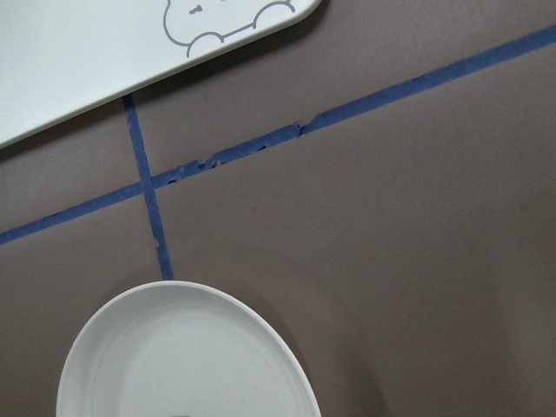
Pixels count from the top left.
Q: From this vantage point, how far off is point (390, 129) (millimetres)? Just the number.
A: 252
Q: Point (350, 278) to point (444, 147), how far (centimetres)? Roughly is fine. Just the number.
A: 10
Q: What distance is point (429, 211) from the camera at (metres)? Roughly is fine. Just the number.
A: 0.24
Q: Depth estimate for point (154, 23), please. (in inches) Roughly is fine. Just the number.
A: 12
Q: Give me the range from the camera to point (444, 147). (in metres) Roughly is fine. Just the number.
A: 0.24
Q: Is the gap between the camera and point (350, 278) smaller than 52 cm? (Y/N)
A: Y
